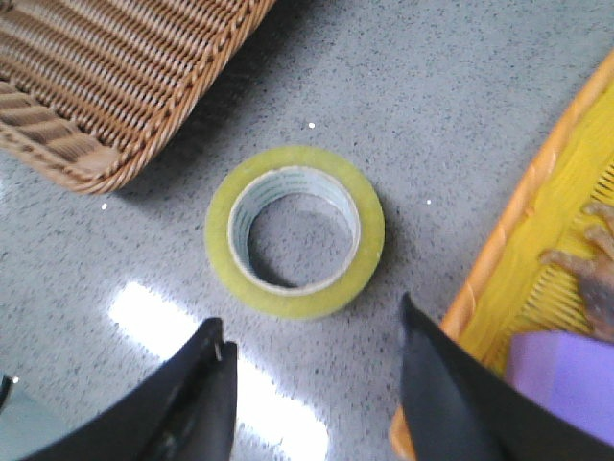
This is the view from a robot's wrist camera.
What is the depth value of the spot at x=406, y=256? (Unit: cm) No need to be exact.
It's roughly 33 cm from the lens.
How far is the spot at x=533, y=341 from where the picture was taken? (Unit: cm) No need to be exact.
26 cm.
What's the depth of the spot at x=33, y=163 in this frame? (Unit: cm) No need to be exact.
Its depth is about 29 cm.
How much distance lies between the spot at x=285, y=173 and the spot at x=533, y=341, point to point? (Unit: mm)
Roughly 173 mm in a straight line.
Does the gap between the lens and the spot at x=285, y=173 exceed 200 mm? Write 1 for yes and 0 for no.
1
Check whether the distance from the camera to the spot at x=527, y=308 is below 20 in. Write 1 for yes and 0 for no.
1
